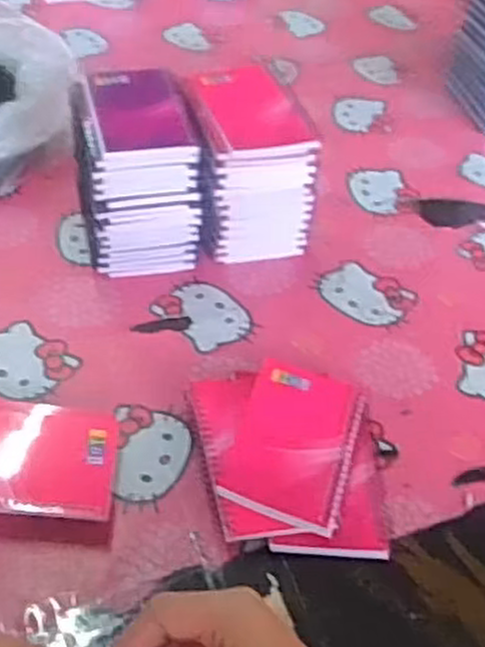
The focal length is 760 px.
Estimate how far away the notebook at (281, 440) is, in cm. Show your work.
Edge pixels: (306, 371), (272, 520)
Physical size ≈ 11.2 cm
Size in the image = √((306 − 272)² + (520 − 371)²) = 153 px
Depth = focal length × physical size / size in the image = 760 × 11.2 / 153 = 55.6 cm
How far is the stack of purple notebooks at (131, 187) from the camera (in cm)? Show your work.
Edge pixels: (131, 71), (150, 276)
Physical size ≈ 19.0 cm
Size in the image = √((150 − 131)² + (276 − 71)²) = 206 px
Depth = focal length × physical size / size in the image = 760 × 19.0 / 206 = 70.1 cm
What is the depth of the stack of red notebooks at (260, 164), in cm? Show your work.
Edge pixels: (245, 65), (271, 261)
Physical size ≈ 18.7 cm
Size in the image = √((271 − 245)² + (261 − 65)²) = 198 px
Depth = focal length × physical size / size in the image = 760 × 18.7 / 198 = 71.8 cm
